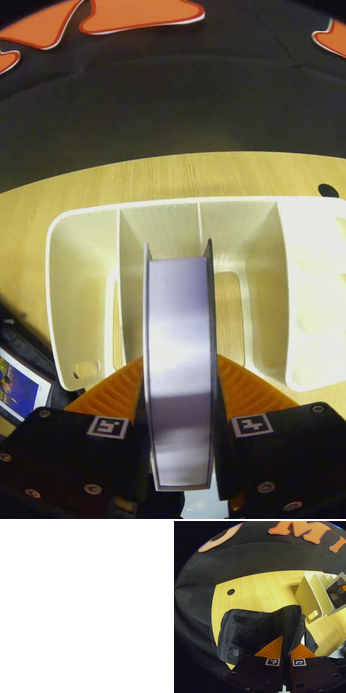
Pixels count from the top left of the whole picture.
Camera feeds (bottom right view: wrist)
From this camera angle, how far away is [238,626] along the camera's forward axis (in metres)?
0.343

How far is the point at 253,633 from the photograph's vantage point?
32.4 cm

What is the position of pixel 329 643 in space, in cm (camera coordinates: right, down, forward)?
(39.1, 26.2, 26.2)

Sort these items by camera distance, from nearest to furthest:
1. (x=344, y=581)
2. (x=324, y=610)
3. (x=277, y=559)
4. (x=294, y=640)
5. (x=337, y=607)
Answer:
(x=294, y=640) < (x=344, y=581) < (x=337, y=607) < (x=324, y=610) < (x=277, y=559)

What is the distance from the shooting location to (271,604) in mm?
442

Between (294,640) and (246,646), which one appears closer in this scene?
(294,640)

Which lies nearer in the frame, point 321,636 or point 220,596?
point 321,636

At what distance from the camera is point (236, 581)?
587mm

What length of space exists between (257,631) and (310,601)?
29.3 centimetres

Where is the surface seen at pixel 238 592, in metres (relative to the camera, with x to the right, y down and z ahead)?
(-0.159, -0.110, 0.519)

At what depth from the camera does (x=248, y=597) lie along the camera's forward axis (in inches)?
19.00

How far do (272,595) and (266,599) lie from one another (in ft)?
0.158

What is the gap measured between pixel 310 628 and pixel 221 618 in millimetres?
529

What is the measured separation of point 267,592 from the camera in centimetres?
49.4

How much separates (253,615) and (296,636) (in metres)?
0.279

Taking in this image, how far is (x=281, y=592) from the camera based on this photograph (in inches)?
19.04

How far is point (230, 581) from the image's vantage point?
59.5cm
